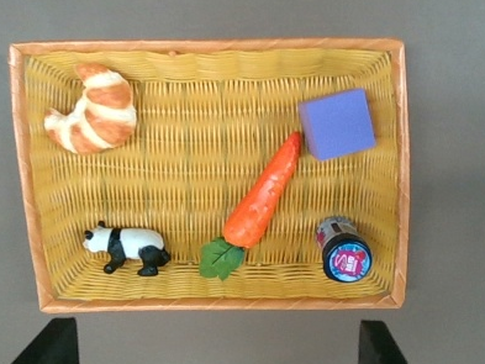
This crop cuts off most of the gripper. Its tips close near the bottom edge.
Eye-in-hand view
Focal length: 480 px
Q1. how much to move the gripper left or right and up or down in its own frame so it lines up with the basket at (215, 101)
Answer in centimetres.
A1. 2.7 centimetres to the left, 10.4 centimetres up

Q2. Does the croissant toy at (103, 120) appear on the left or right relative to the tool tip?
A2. Left

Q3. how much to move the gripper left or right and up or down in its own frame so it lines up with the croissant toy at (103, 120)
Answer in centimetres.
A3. 14.0 centimetres to the left, 8.2 centimetres up

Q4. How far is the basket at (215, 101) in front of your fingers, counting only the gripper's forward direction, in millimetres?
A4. 385 millimetres

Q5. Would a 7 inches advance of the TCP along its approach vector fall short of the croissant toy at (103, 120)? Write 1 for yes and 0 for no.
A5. 1

